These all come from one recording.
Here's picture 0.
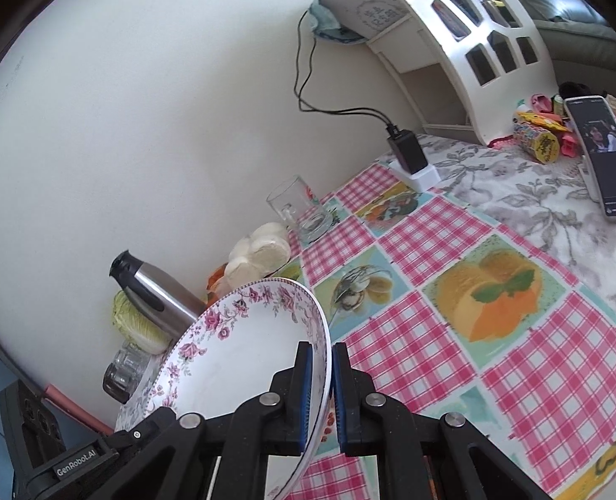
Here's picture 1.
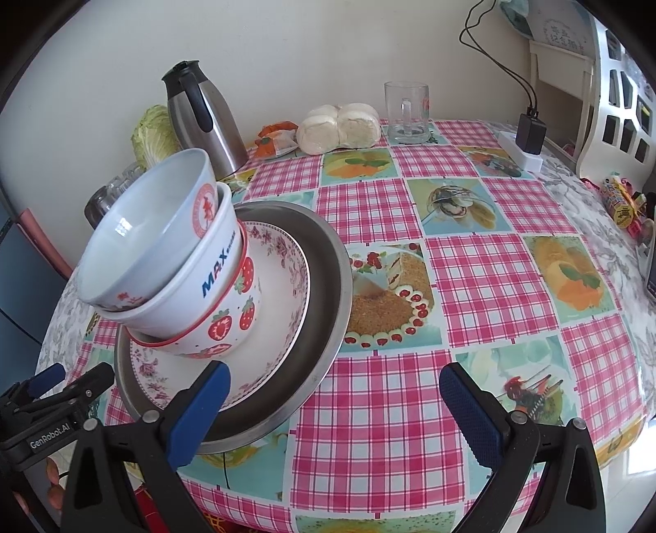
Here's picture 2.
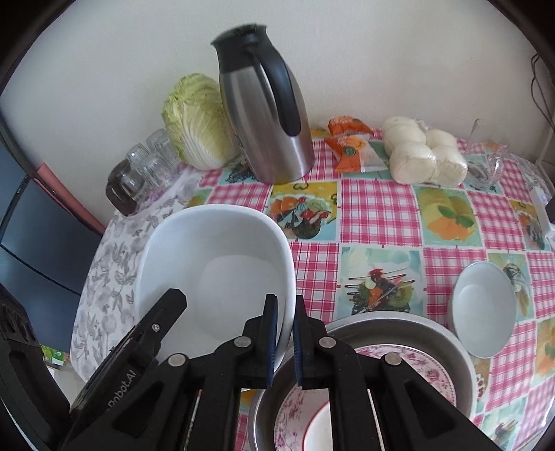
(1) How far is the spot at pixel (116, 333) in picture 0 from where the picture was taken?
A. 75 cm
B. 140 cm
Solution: A.
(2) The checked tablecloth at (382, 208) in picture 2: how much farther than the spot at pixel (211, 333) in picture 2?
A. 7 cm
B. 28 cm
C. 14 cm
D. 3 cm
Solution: C.
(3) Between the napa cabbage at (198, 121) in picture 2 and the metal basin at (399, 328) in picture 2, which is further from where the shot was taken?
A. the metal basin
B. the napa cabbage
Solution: B.
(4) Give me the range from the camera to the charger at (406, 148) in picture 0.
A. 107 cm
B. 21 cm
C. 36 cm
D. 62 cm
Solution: C.
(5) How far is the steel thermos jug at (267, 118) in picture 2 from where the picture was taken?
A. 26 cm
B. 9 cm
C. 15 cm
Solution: A.
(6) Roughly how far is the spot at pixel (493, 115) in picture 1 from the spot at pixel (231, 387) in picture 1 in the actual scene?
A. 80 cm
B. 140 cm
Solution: A.
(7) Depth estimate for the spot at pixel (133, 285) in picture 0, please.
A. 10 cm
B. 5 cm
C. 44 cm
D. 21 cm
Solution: C.
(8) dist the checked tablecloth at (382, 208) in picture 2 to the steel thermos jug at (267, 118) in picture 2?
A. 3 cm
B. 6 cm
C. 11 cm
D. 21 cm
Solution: D.
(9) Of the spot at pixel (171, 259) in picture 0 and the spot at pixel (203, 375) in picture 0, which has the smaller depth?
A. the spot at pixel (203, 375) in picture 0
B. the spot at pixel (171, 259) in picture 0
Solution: A.
